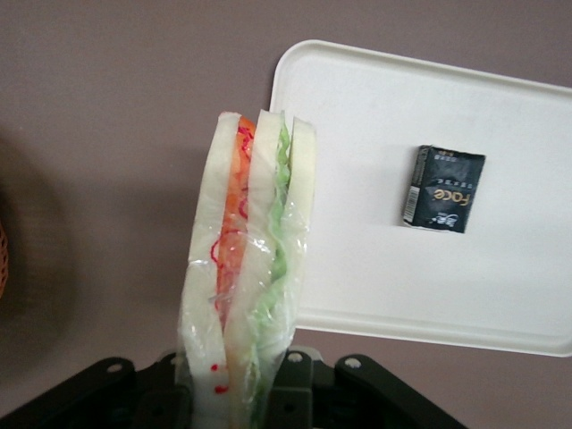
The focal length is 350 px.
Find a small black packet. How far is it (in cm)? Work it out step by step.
Pixel: (445, 174)
Edges: (433, 229), (452, 150)
Apparent size = √((452 − 433)² + (229 − 150)²) = 81 px
Actual size ≈ 7.1 cm
Distance = focal length × actual size ÷ apparent size = 350 × 7.1 ÷ 81 = 30.7 cm
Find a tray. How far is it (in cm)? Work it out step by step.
Pixel: (489, 286)
Edges: (409, 339), (438, 64)
Apparent size = √((438 − 409)² + (339 − 64)²) = 277 px
Actual size ≈ 27.0 cm
Distance = focal length × actual size ÷ apparent size = 350 × 27.0 ÷ 277 = 34.1 cm
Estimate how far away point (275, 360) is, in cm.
10.9
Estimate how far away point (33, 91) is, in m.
0.298
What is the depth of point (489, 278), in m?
0.356
